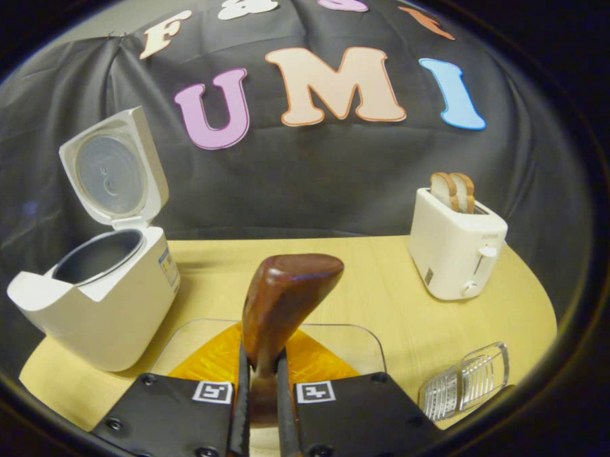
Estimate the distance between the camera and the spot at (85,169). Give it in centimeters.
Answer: About 24.1 centimeters
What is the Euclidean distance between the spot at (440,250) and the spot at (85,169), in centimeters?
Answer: About 69.0 centimeters
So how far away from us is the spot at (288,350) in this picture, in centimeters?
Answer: About 10.1 centimeters
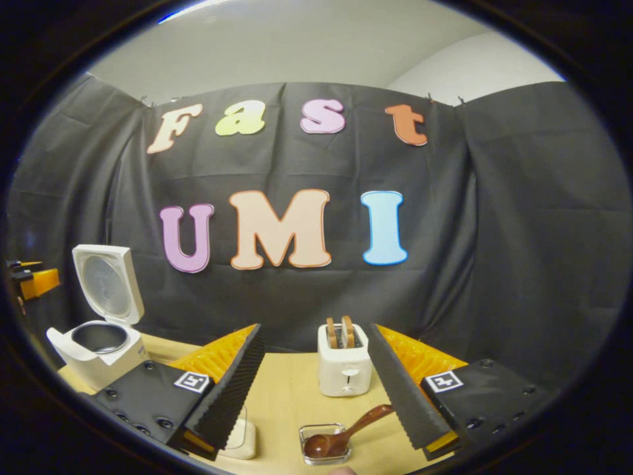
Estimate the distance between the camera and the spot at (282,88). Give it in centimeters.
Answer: About 81.7 centimeters
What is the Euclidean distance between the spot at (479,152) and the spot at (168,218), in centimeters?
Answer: About 143.6 centimeters
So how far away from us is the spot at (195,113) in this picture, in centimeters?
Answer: About 74.6 centimeters
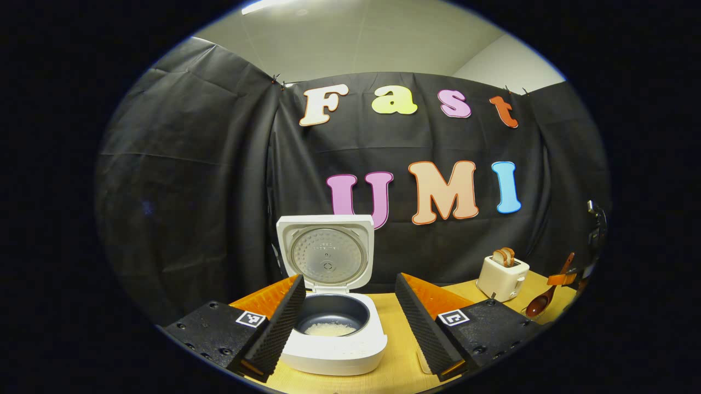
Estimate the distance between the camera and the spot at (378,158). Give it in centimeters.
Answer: About 75.1 centimeters
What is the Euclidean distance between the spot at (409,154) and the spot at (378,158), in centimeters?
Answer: About 14.1 centimeters
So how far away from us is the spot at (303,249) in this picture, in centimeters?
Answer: About 40.7 centimeters
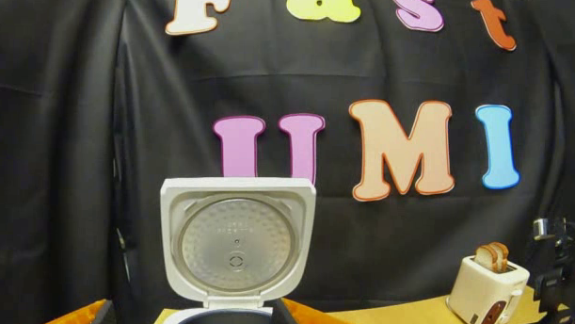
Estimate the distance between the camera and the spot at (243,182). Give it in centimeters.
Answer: About 42.8 centimeters
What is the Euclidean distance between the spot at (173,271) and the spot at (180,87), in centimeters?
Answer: About 63.0 centimeters
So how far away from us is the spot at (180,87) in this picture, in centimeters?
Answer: About 83.4 centimeters
